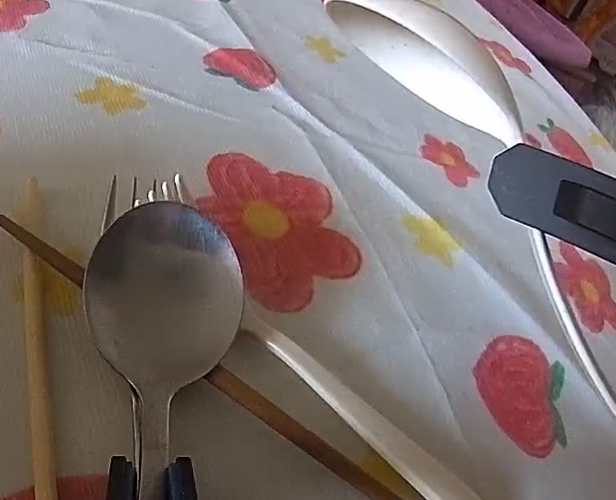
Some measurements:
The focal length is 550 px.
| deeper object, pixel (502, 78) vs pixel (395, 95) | Pixel (395, 95) |
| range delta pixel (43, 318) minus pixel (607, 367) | -9.4 cm |
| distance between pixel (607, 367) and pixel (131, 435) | 21.9 cm |
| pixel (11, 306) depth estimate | 13.8 cm |
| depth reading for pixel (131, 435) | 13.1 cm |
